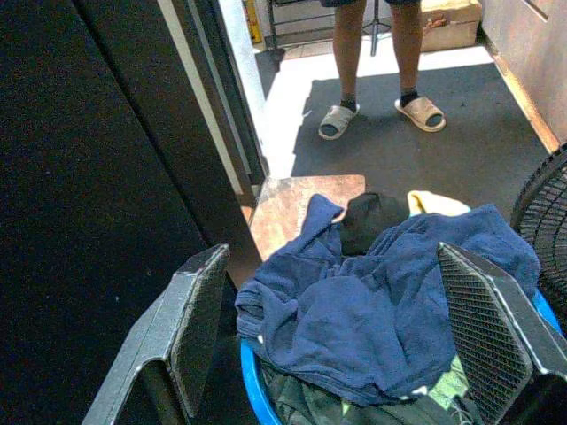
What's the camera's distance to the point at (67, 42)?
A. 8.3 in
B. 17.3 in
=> A. 8.3 in
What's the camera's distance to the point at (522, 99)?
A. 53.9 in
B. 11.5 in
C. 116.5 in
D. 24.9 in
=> A. 53.9 in
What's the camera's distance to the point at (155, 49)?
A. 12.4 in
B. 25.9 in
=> A. 12.4 in
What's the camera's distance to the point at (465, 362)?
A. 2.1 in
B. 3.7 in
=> B. 3.7 in
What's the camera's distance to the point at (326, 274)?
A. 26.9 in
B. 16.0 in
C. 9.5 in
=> B. 16.0 in
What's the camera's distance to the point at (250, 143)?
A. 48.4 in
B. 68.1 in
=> A. 48.4 in
